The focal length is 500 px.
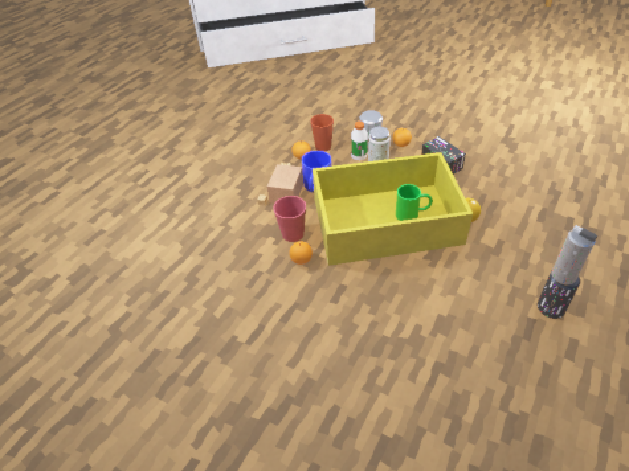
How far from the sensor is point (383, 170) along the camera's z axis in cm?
143.8

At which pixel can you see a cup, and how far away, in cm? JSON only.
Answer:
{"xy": [322, 131], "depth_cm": 158.7}

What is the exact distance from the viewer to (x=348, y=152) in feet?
5.41

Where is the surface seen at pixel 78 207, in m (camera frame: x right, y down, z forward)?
(-0.701, -0.087, 1.536)

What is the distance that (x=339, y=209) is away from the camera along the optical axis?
4.795 feet

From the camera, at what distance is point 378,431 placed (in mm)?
1021

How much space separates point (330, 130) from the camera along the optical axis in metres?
1.60

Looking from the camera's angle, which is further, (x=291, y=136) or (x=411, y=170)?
(x=291, y=136)

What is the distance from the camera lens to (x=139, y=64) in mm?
2135

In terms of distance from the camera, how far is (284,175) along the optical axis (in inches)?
58.34

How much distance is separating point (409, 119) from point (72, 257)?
1.16 meters

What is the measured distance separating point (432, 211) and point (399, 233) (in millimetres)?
218

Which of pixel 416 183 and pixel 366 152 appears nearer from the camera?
pixel 416 183

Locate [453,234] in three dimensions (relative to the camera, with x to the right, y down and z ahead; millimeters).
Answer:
(370, -2, 1306)

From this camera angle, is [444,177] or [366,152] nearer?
[444,177]

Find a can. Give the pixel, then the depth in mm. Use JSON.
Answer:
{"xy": [571, 258], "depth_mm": 1024}

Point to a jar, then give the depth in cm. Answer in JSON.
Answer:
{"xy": [379, 144], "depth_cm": 145.9}

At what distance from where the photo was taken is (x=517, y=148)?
161.6 cm

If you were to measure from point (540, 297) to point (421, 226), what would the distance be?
1.080 feet

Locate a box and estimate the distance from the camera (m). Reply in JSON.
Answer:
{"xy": [448, 151], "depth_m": 1.524}

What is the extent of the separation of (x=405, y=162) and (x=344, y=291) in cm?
43.4
